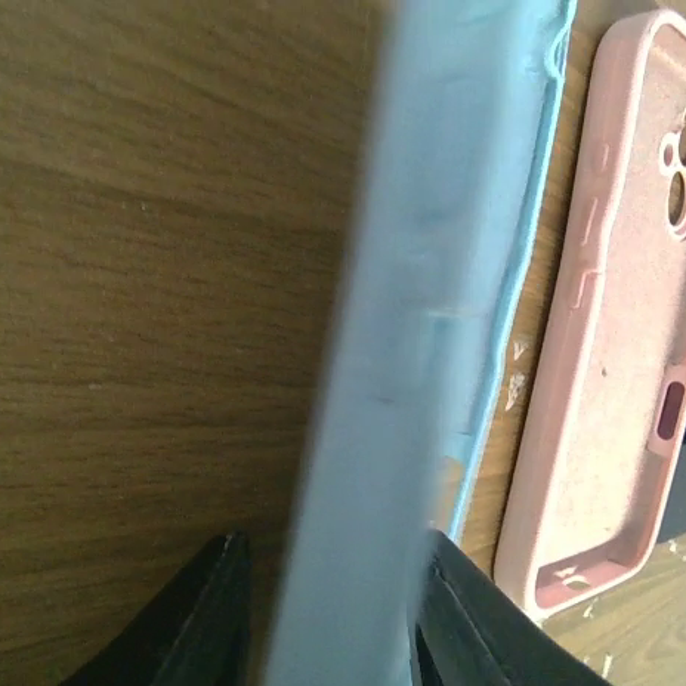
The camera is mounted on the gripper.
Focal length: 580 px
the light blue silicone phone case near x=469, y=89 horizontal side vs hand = right
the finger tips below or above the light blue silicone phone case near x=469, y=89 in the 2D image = below
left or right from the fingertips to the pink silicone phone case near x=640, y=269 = right
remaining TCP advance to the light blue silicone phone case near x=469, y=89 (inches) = 1.2
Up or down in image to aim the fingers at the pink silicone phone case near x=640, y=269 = up
